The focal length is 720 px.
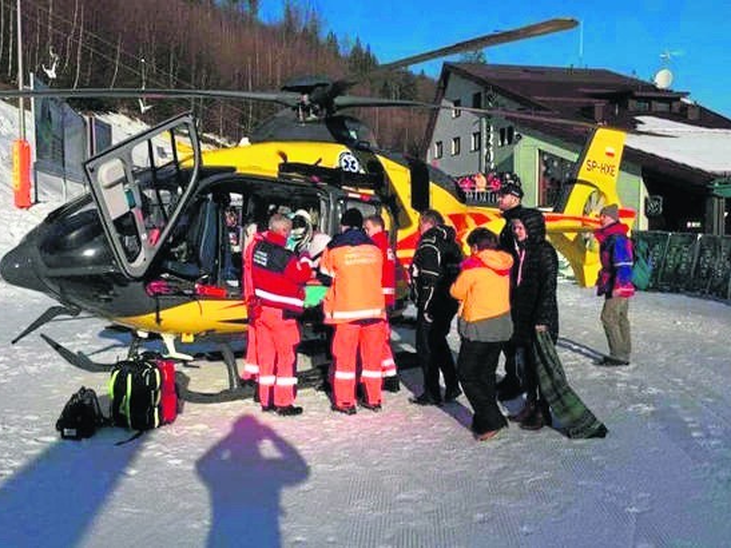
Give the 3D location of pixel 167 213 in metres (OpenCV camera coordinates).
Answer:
(-1.80, -0.55, 6.56)

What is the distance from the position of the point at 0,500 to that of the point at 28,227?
58.8 ft

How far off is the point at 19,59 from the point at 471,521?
20.4 meters

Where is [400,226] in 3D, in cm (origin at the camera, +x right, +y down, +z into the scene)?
(40, -55, 840)

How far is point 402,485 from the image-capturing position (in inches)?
178

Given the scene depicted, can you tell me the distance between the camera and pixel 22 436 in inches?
214

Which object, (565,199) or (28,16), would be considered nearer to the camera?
(565,199)

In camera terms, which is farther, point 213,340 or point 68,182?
point 68,182

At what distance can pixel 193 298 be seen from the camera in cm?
644

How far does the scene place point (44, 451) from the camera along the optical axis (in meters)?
5.13

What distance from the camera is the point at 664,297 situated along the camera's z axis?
51.9 feet

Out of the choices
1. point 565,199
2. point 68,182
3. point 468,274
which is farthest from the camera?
point 68,182

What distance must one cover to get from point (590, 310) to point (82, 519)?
432 inches

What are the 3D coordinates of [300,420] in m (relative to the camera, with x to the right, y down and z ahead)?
(-0.55, 1.22, 6.03)

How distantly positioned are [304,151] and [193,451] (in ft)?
12.1

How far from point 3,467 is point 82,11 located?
49517 millimetres

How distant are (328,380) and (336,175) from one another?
2149 mm

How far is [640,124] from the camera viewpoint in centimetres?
2620

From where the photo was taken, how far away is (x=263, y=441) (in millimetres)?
5421

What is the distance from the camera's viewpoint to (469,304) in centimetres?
541

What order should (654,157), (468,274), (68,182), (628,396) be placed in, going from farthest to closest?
(68,182), (654,157), (628,396), (468,274)

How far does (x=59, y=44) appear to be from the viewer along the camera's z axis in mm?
42693

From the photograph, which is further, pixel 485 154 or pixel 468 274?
pixel 485 154
